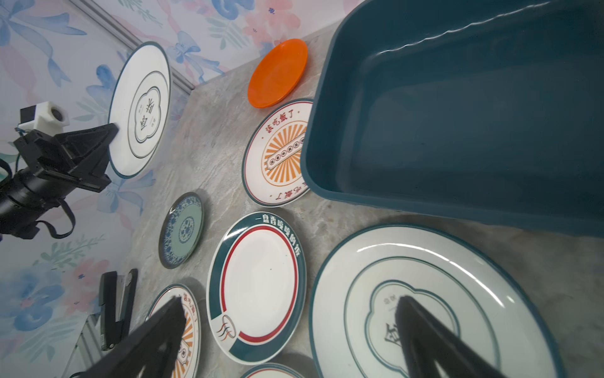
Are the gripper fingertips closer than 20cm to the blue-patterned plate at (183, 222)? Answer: no
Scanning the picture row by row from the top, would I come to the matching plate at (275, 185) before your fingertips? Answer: yes
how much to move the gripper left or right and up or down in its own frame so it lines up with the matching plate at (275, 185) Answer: left: 2.5cm, down: 6.5cm
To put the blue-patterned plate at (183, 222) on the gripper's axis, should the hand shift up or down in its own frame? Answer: down
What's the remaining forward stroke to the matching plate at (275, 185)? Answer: 25.7cm
